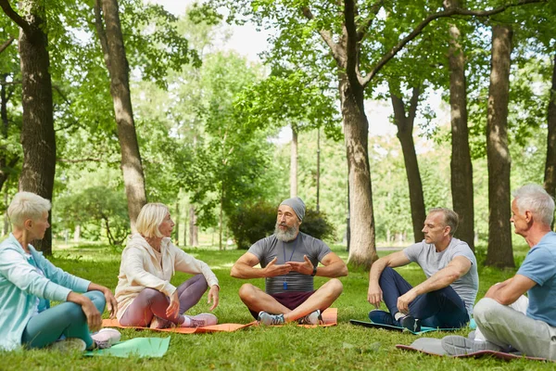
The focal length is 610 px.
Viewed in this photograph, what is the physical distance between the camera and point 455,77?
17.0 m

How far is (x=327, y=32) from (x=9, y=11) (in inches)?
303

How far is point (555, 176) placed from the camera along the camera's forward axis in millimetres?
17750

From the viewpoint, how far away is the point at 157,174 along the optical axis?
95.6ft

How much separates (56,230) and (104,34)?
139 feet

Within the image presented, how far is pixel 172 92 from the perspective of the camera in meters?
44.8

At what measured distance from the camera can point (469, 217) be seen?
1617 cm

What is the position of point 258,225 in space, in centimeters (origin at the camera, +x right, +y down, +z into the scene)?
(-90, 181, 2755)

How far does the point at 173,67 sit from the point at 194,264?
13.2 m

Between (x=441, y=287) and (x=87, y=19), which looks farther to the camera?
(x=87, y=19)

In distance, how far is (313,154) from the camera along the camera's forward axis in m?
59.8

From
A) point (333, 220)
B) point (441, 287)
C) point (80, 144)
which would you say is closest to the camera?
point (441, 287)

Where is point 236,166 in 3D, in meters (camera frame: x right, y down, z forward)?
(-2.15, -0.99, 31.95)

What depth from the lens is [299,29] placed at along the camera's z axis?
49.1 ft

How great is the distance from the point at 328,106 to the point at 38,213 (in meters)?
15.6

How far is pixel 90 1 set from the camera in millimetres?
16391

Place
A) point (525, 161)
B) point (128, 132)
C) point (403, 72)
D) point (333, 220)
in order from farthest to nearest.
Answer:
1. point (333, 220)
2. point (525, 161)
3. point (403, 72)
4. point (128, 132)

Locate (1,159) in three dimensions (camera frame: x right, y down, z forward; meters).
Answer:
(-11.55, -1.06, 25.56)

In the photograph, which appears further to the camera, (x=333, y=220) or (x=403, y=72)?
(x=333, y=220)

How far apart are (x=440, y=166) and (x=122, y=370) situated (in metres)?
68.2

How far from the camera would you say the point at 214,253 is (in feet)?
76.7

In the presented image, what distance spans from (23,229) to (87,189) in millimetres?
24928

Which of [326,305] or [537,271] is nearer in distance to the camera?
[537,271]
